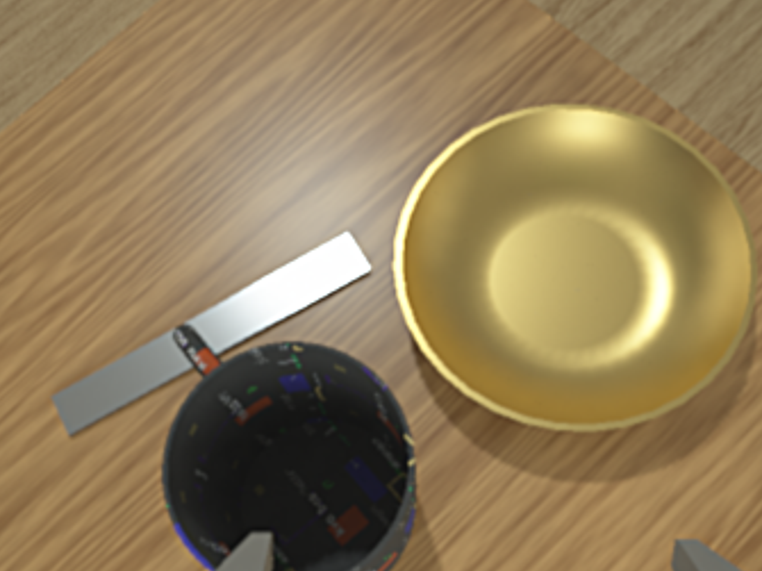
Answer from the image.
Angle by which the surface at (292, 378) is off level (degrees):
89
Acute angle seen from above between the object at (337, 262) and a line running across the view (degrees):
30
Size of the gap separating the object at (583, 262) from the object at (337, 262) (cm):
2.9
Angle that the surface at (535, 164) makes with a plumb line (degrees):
55
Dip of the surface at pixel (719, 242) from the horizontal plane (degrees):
46
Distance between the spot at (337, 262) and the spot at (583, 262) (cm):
12.4
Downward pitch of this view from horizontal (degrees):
68
